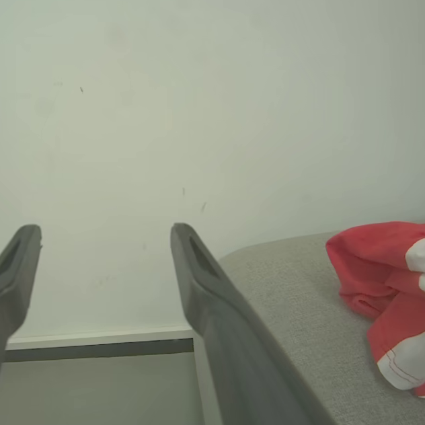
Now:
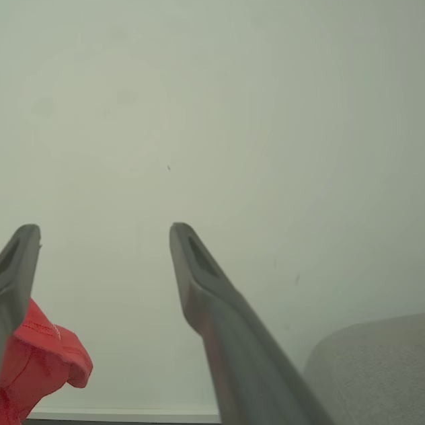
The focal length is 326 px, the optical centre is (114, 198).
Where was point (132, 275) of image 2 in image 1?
[45, 208]
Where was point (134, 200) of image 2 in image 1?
[44, 128]
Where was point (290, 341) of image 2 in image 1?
hidden
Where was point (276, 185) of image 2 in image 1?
[188, 114]
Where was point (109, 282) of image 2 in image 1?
[21, 216]
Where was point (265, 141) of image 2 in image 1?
[179, 66]
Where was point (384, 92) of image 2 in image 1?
[295, 19]
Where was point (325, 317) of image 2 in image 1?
[226, 242]
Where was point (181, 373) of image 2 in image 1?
[96, 300]
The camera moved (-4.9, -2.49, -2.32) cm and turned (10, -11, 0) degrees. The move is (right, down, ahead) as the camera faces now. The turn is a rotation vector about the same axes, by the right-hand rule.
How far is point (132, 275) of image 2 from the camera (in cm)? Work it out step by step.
Same point in image 1: (45, 208)
Lens distortion: small
Without the rotation = (45, 208) rotated by (-10, 11, 0) degrees = (108, 265)
Parallax in x = 108 − 132 = -24 px
Pixels from centre = 108 − 114 = -6 px
Depth = (focal length × move right − pixels from centre × move ahead) / parallax = (326 × (-4.9) − (-6) × (-2.32)) / (-24) = (-1597.4 − 13.92) / (-24) = -1611.32 / (-24) = 67.1 cm
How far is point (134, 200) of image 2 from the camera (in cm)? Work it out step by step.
Same point in image 1: (44, 128)
Lens distortion: small
Without the rotation = (44, 128) rotated by (-10, 11, 0) degrees = (109, 187)
Parallax in x = 109 − 134 = -25 px
Pixels from centre = 109 − 114 = -5 px
Depth = (focal length × move right − pixels from centre × move ahead) / parallax = (326 × (-4.9) − (-5) × (-2.32)) / (-25) = (-1597.4 − 11.6) / (-25) = -1609 / (-25) = 64.4 cm
